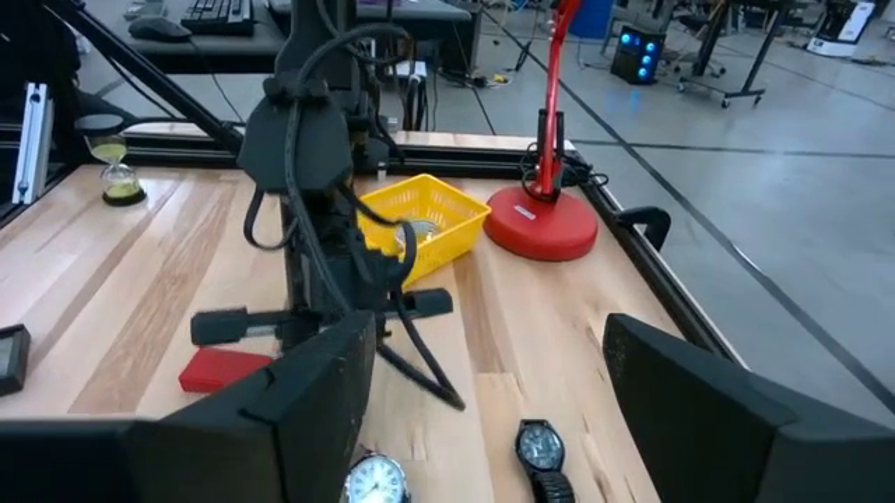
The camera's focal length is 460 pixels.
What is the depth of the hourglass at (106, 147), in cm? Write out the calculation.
True size: about 10.9 cm
Edge pixels: (96, 114), (124, 205)
Apparent size = sqrt((124 - 96)^2 + (205 - 114)^2) = 95 px
Depth = focal length * true size / apparent size = 460 * 10.9 / 95 = 52.8 cm
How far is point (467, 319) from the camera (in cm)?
45.6
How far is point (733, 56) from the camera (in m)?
5.122
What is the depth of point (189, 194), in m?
0.594
